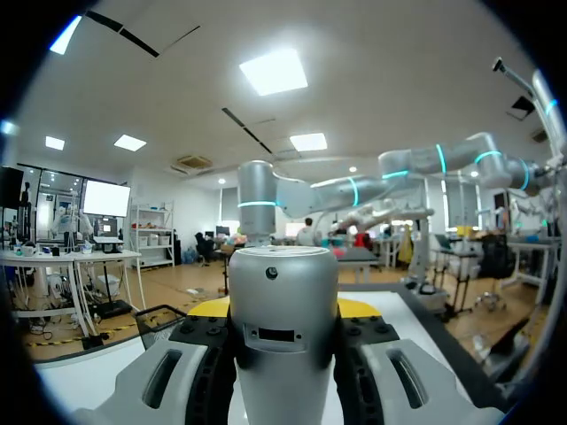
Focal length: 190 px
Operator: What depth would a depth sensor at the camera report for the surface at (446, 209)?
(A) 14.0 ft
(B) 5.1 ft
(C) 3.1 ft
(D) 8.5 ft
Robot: (A) 14.0 ft
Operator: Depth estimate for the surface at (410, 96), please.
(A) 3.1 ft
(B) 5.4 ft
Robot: (B) 5.4 ft
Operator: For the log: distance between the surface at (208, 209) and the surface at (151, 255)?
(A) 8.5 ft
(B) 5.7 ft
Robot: (A) 8.5 ft
